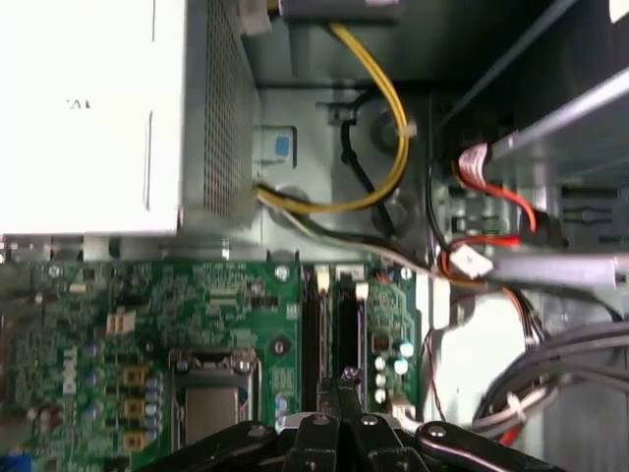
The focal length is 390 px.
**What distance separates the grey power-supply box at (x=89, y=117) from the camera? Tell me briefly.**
Depth: 87 millimetres.

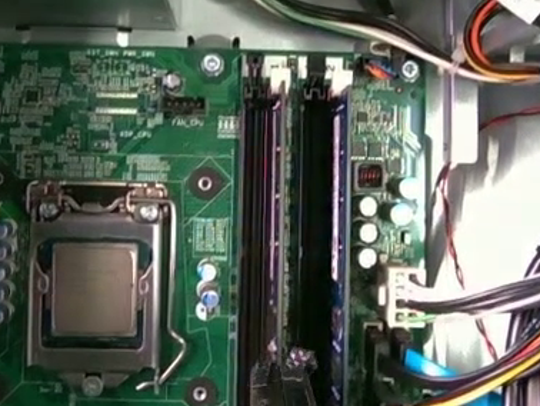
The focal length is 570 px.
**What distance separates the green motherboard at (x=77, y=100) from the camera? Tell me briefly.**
Depth: 201 millimetres.

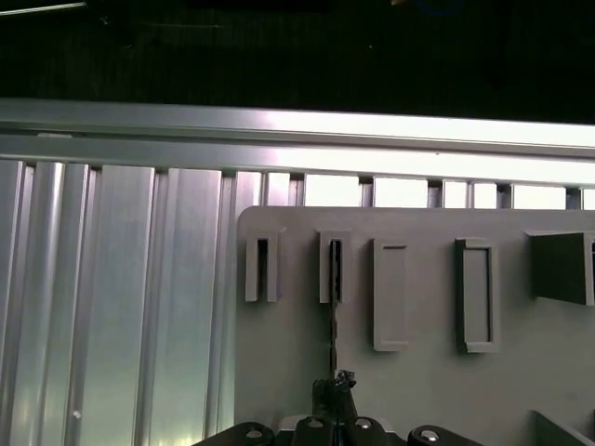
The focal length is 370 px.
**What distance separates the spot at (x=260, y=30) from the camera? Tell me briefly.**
Depth: 1002 millimetres.

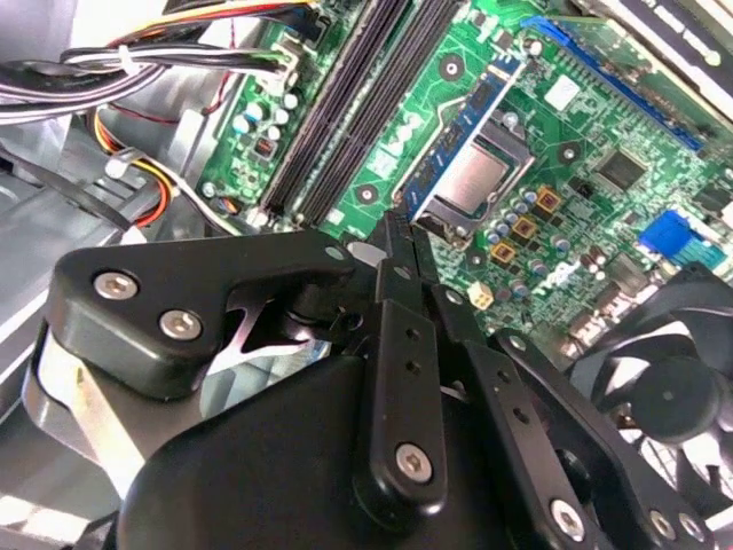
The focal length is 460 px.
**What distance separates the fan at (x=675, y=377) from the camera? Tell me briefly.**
Depth: 187 millimetres.

